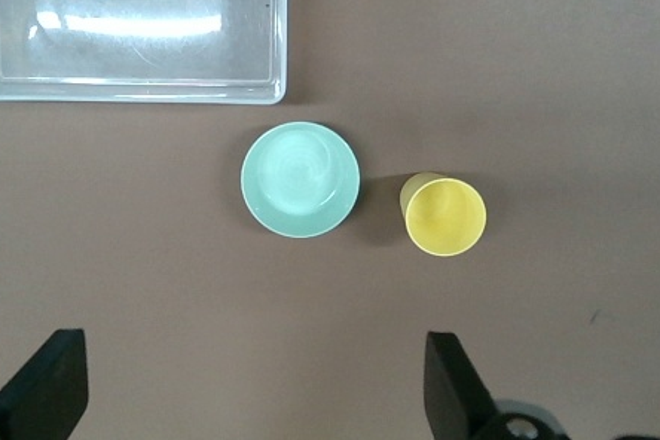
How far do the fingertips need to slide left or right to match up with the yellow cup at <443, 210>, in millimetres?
Looks like 161mm right.
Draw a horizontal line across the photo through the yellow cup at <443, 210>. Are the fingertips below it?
Yes.
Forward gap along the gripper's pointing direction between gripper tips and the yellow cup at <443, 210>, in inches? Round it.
Close to 16in.
